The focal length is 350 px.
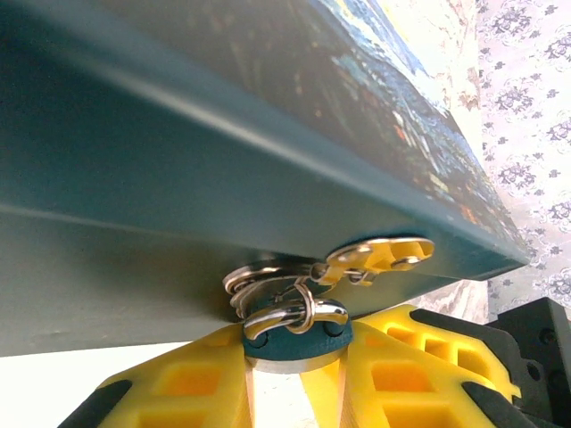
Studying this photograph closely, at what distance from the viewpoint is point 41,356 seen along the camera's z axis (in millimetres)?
117

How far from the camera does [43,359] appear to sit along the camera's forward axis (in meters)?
0.118

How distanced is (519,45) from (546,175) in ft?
0.652

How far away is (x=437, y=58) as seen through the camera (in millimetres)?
382

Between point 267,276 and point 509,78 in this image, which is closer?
point 267,276

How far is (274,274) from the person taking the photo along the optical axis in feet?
0.219

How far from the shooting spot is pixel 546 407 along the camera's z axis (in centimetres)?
11.4

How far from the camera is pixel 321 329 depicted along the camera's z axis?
8.0 cm

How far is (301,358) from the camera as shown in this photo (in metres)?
0.075

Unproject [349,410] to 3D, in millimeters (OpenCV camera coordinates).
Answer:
(11, 35, 62)

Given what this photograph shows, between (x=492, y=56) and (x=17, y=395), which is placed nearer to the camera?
(x=17, y=395)

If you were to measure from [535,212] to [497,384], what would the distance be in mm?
533

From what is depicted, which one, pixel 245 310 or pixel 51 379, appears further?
pixel 51 379

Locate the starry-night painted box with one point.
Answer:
(179, 170)

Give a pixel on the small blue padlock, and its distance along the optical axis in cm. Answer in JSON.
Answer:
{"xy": [293, 346], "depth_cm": 7.7}

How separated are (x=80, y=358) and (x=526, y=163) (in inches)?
24.27

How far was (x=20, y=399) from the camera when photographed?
11.4cm

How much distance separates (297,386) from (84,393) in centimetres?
12.4

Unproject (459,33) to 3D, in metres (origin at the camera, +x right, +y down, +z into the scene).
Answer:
(0.213, -0.228, 0.435)
